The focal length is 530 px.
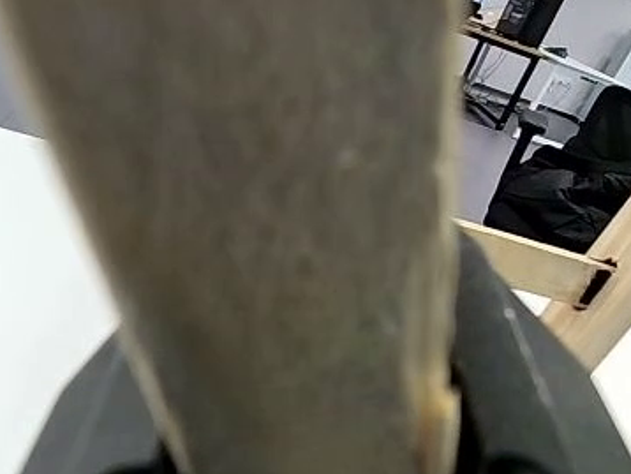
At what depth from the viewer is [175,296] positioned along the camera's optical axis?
0.051 m

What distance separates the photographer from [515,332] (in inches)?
2.55

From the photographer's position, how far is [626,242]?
28.4 cm

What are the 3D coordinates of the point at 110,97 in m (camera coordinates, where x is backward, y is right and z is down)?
(-0.042, -0.017, -0.011)

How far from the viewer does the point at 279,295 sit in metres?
0.052

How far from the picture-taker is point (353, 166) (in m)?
0.047

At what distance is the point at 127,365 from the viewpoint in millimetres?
64

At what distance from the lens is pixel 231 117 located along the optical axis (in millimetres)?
44

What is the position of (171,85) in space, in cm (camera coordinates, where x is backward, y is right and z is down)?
(-4.2, -1.2, -1.2)

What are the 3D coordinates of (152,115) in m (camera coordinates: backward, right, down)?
(-0.043, -0.014, -0.010)

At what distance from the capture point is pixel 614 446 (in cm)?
5.8

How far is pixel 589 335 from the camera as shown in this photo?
28.5cm
